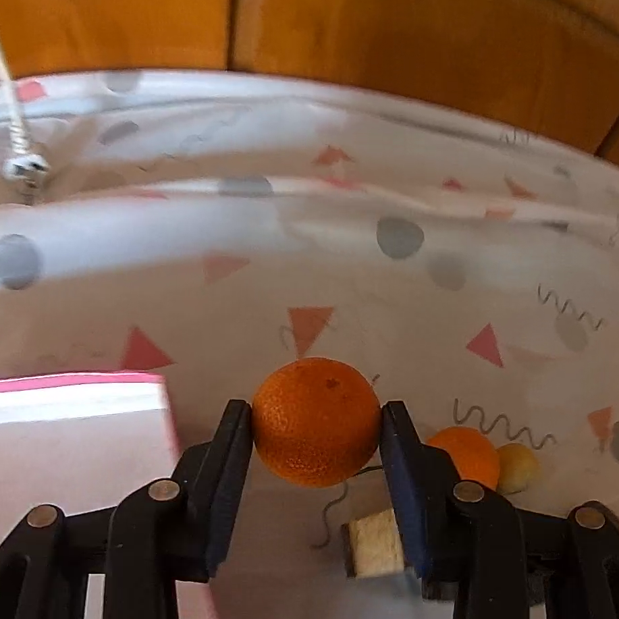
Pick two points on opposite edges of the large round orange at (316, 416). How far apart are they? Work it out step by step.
Actual span ≈ 3.8 cm
Endpoints: (316, 358), (316, 487)
Span in pixels = 487 - 358 = 129 px
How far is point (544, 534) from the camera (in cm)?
6.3
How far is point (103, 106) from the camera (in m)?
0.276
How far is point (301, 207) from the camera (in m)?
0.229
